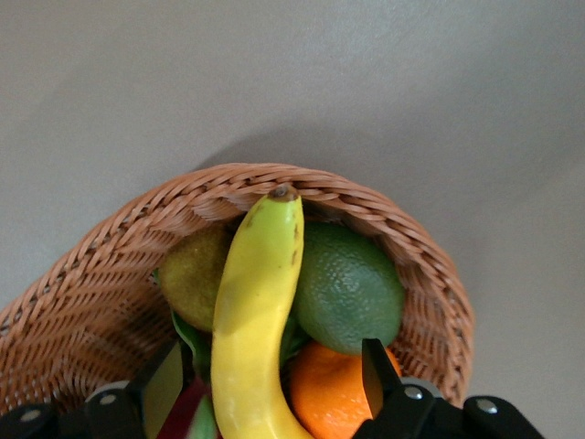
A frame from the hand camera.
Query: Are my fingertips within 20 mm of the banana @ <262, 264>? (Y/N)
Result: N
